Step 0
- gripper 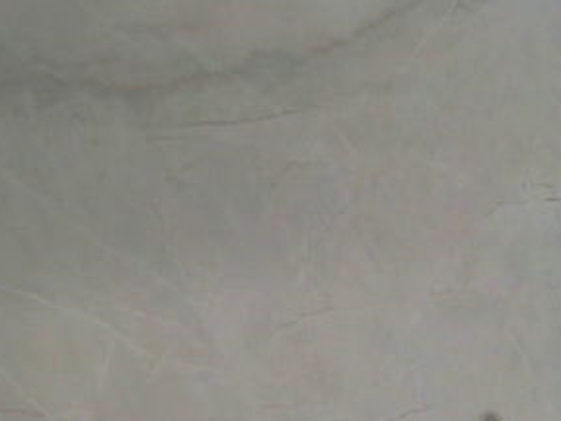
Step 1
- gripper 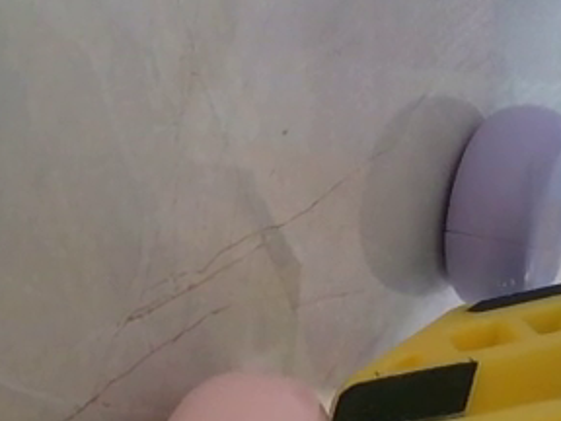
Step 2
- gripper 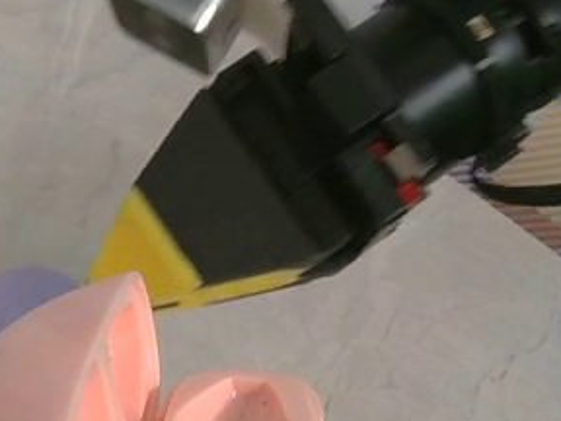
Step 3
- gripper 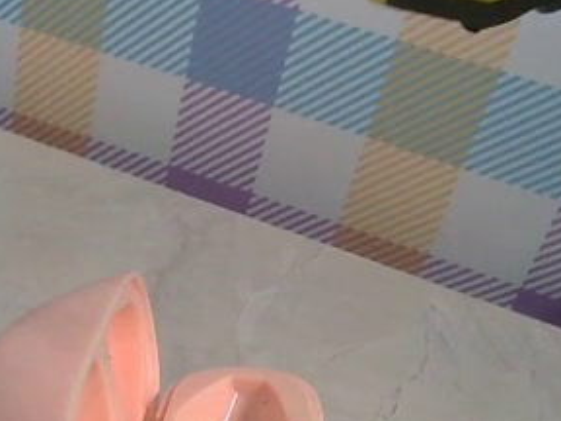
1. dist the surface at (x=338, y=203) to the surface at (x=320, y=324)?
around 20.0 centimeters
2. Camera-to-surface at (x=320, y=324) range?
around 55.0 centimeters
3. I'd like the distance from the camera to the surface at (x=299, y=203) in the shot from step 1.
around 12.2 centimeters
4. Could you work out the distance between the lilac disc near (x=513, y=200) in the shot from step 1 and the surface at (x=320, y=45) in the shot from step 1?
around 6.7 centimeters
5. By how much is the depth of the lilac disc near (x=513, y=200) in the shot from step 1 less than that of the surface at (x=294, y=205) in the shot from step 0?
5.0 centimeters
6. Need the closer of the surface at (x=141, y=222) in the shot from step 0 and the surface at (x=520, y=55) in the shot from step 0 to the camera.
the surface at (x=141, y=222) in the shot from step 0
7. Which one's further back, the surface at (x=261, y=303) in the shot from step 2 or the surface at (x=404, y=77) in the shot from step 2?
the surface at (x=261, y=303) in the shot from step 2
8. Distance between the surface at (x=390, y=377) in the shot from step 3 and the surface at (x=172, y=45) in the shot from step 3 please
around 37.5 centimeters
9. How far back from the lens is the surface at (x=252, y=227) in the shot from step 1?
around 11.2 centimeters
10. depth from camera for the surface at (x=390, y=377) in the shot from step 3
around 51.4 centimeters
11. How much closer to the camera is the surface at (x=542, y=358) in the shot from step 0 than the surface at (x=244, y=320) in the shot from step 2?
18.9 centimeters
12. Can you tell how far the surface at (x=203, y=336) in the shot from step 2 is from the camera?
around 40.6 centimeters
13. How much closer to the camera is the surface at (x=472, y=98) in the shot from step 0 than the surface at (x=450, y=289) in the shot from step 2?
29.4 centimeters
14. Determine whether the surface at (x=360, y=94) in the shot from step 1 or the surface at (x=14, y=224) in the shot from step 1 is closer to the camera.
the surface at (x=14, y=224) in the shot from step 1
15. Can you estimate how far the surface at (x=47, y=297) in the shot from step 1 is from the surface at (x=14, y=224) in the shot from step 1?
around 1.0 centimeters
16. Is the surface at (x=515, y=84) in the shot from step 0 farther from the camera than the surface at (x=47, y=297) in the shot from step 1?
yes
